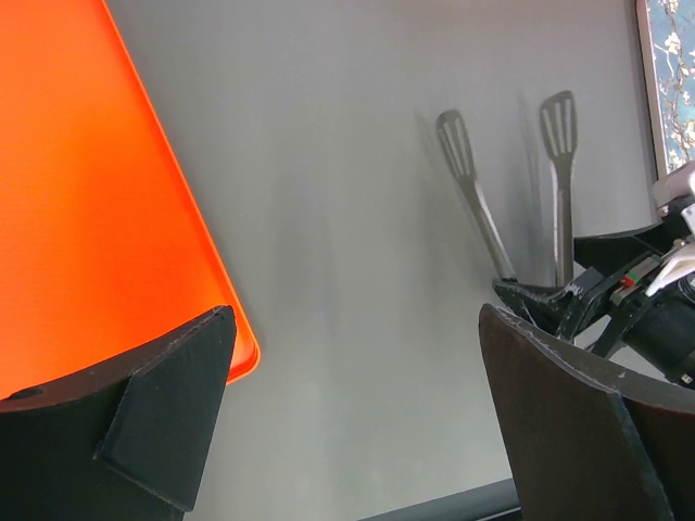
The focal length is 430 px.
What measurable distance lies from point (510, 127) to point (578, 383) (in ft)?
1.183

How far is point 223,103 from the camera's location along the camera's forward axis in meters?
0.307

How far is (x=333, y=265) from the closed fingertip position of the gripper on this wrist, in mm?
181

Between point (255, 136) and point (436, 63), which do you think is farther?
point (436, 63)

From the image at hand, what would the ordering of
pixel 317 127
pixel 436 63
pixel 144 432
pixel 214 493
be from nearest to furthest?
1. pixel 144 432
2. pixel 214 493
3. pixel 317 127
4. pixel 436 63

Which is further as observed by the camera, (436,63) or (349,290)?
(436,63)

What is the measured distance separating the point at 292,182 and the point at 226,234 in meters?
0.063

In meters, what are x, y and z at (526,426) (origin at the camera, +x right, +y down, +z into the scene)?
(0.044, 0.042, 0.108)

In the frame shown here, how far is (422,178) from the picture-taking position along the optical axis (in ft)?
1.179

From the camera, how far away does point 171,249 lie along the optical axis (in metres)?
0.288

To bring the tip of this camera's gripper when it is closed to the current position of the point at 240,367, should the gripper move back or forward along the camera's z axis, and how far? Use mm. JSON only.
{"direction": "forward", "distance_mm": 150}

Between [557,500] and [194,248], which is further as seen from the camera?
[194,248]

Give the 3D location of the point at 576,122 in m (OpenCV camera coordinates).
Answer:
(0.223, -0.139, 0.421)

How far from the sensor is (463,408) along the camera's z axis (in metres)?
0.362

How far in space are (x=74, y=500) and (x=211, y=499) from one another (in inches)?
10.24

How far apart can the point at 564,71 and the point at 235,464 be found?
461 millimetres

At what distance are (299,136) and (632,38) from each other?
1.299 feet

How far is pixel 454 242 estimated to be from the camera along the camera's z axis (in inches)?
14.43

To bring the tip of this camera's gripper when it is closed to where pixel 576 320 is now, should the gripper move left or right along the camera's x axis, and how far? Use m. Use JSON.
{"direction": "right", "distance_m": 0.142}

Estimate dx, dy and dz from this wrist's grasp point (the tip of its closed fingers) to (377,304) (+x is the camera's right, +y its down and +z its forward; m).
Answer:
(0.018, 0.015, 0.190)

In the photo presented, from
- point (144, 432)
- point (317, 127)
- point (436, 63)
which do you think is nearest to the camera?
point (144, 432)

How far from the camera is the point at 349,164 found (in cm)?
33.8

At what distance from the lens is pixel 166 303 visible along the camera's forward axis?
28.5 cm

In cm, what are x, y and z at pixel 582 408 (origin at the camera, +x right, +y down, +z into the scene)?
(4.4, 2.8, 8.0)

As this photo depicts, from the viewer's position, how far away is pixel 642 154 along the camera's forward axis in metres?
0.449

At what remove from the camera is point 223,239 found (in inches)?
11.92

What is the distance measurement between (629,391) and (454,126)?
334 mm
